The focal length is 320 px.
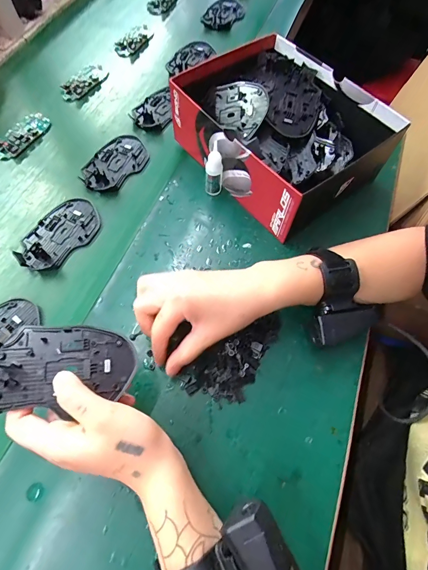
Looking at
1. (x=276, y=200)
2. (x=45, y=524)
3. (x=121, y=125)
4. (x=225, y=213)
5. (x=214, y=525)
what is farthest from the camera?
(x=121, y=125)

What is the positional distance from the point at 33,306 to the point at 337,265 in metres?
0.336

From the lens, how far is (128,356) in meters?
0.283

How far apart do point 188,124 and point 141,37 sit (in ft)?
1.055

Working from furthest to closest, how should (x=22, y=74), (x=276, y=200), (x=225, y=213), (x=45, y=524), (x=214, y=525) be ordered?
(x=22, y=74) → (x=225, y=213) → (x=276, y=200) → (x=45, y=524) → (x=214, y=525)

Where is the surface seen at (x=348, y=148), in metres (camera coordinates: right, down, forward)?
(0.184, -0.186, 0.437)

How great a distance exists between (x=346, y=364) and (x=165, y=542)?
0.231 m

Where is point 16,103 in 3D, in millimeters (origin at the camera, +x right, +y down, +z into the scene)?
(-355, -327, 576)

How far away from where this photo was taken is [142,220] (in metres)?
0.419

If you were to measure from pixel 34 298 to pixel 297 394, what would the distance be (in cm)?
31.7

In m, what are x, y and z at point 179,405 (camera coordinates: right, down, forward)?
(-0.034, 0.120, 0.318)

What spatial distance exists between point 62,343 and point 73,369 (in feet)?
0.083

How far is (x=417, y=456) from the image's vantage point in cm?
30.6

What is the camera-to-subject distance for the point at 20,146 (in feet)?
1.541

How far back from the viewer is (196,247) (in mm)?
398

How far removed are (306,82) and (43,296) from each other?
0.436 meters

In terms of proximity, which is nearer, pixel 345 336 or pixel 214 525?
pixel 214 525

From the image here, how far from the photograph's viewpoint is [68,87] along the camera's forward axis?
1.744 ft

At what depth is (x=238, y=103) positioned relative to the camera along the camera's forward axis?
16.24 inches

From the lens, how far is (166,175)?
45.4 cm

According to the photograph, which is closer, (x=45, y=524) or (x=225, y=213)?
(x=45, y=524)

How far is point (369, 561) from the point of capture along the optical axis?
1.168ft

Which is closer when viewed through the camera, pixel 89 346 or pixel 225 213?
pixel 89 346
